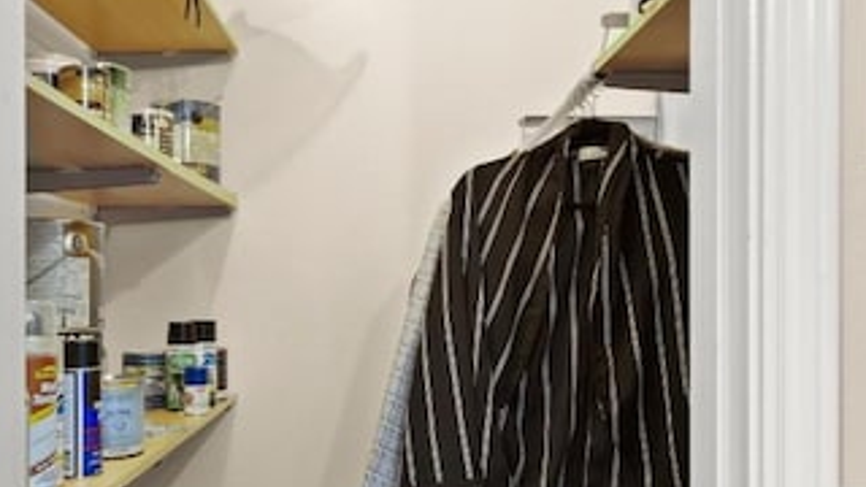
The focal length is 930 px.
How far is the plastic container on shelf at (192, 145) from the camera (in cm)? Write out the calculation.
Opposite edges: (206, 100), (206, 178)
Physical size ≈ 16.7 cm
Apparent size = 178 - 100 = 78 px
Depth = focal length · physical size / apparent size = 930 · 16.7 / 78 = 199.1 cm
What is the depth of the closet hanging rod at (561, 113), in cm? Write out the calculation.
Opposite edges: (597, 74), (528, 147)
Physical size ≈ 18.3 cm
Apparent size = √((597 - 528)² + (147 - 74)²) = 100 px
Depth = focal length · physical size / apparent size = 930 · 18.3 / 100 = 170.2 cm
